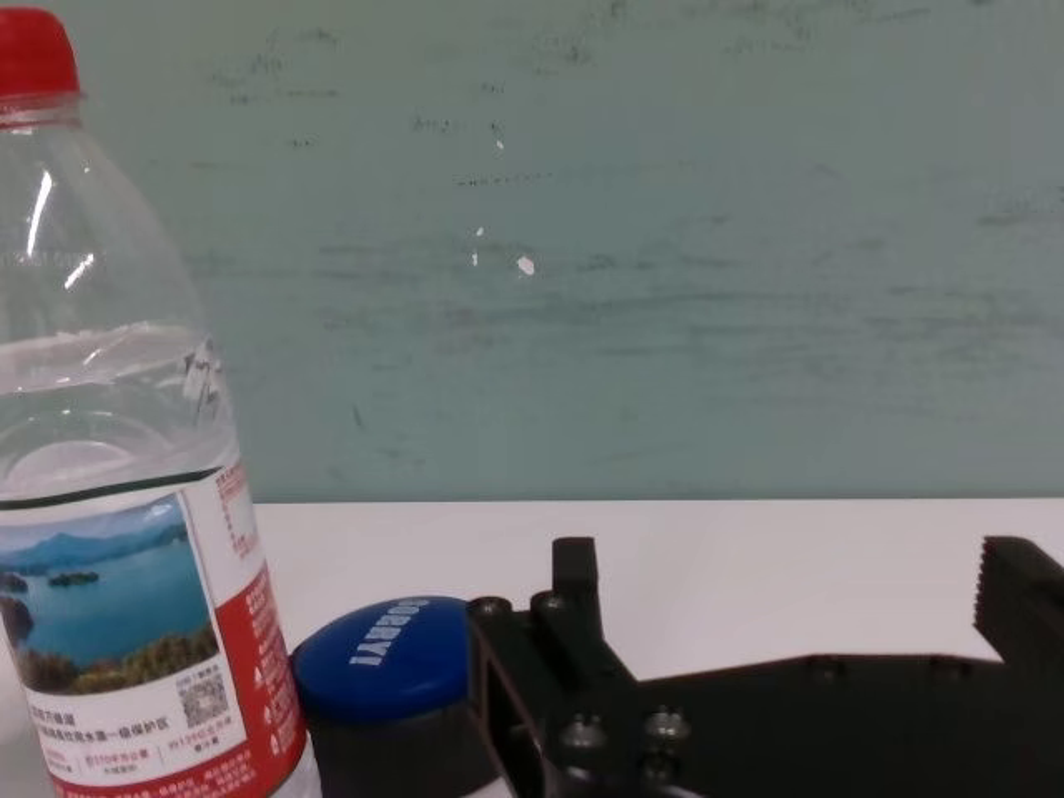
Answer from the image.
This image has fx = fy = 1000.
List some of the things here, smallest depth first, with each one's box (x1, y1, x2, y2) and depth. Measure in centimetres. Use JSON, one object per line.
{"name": "clear plastic water bottle", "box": [0, 8, 321, 798], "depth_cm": 22.8}
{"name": "blue and black button", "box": [293, 597, 497, 798], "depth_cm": 29.9}

